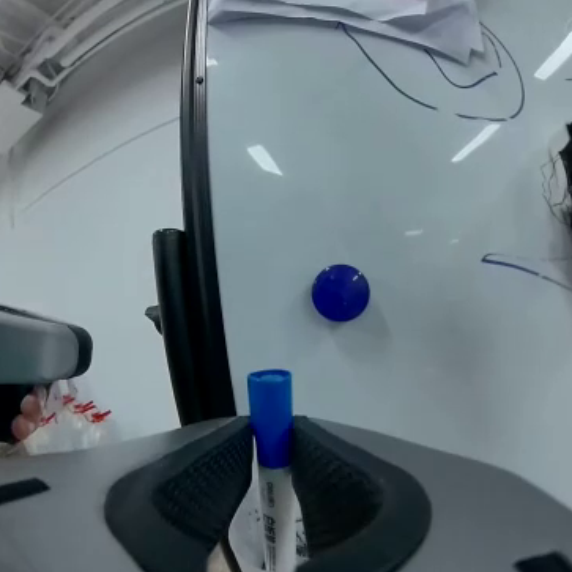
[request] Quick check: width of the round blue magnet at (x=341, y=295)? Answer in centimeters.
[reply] 3.0
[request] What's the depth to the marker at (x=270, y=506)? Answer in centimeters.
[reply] 9.3
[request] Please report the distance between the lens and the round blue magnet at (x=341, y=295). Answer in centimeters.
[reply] 11.7
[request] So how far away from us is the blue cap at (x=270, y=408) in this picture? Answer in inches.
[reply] 3.9
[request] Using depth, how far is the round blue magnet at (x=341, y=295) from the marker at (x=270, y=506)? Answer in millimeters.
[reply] 111
